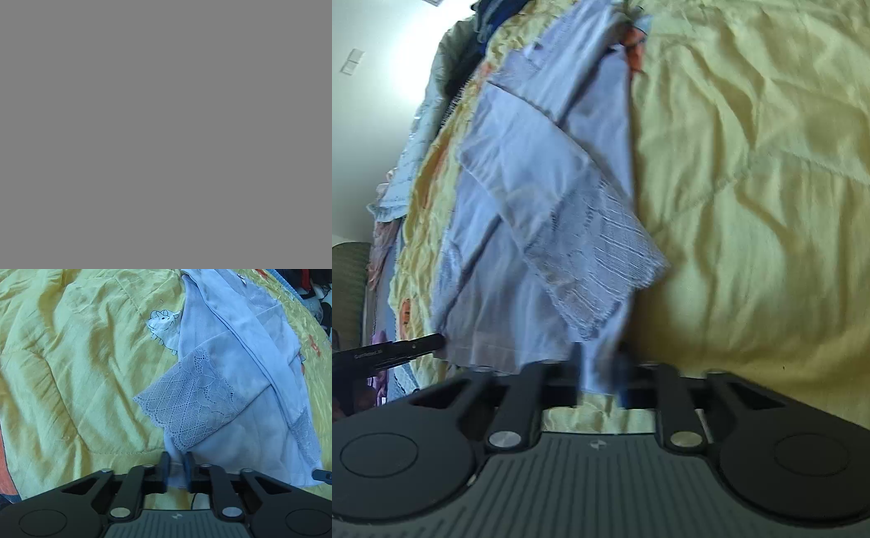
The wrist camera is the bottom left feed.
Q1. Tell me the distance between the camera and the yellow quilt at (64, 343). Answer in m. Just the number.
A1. 0.148

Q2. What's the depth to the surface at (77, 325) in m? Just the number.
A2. 0.153

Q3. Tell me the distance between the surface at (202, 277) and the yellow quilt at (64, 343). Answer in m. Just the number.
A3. 0.275

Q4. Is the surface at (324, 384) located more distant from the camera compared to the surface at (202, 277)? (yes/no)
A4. yes

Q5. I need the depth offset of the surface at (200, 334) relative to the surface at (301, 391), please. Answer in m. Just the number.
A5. -0.079

